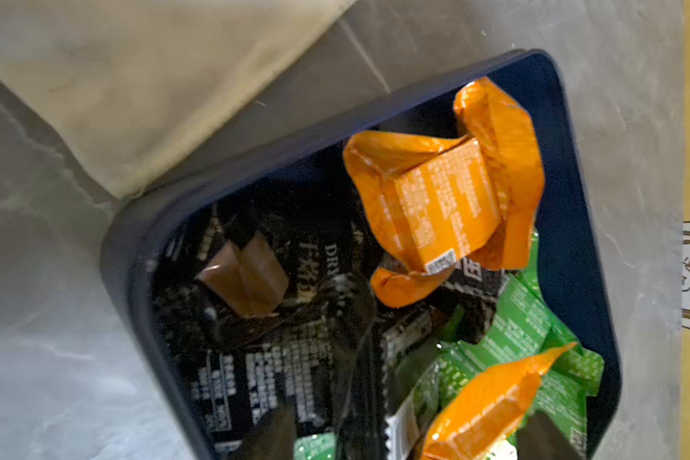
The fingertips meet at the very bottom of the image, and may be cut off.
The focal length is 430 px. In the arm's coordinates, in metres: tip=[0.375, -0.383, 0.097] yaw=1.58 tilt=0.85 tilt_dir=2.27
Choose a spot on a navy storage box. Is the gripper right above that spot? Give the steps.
Navy storage box: pixel (558, 221)
Spot straight below the gripper: (347, 403)
Gap right in the image ≈ 0.149 m
Gap up in the image ≈ 0.040 m
Image right, in the arm's axes = (cos(yaw), sin(yaw)) = (cos(1.58), sin(1.58)) = (-0.009, 1.000)
Image up, in the arm's axes = (-sin(yaw), cos(yaw)) = (-1.000, -0.009)
Move = gap right * image right + gap up * image up = 0.149 * (-0.009, 1.000) + 0.040 * (-1.000, -0.009) = (-0.041, 0.149) m
Goal = tip + move = (0.375, -0.383) + (-0.041, 0.149) = (0.334, -0.234) m
Length of the move = sqrt((-0.041)^2 + 0.149^2) = 0.155 m
Lined up (within 0.02 m)? 0.155 >= 0.02, so no
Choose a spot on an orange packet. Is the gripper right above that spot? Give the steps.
Orange packet: pixel (486, 412)
Spot straight below the gripper: (347, 403)
Gap right in the image ≈ 0.060 m
Gap up in the image ≈ -0.020 m
Image right, in the arm's axes = (cos(yaw), sin(yaw)) = (cos(1.58), sin(1.58)) = (-0.009, 1.000)
Image up, in the arm's axes = (-sin(yaw), cos(yaw)) = (-1.000, -0.009)
Move = gap right * image right + gap up * image up = 0.060 * (-0.009, 1.000) + (-0.020) * (-1.000, -0.009) = (0.019, 0.060) m
Goal = tip + move = (0.375, -0.383) + (0.019, 0.060) = (0.394, -0.323) m
Length of the move = sqrt(0.019^2 + 0.060^2) = 0.063 m
Lined up (within 0.02 m)? 0.063 >= 0.02, so no
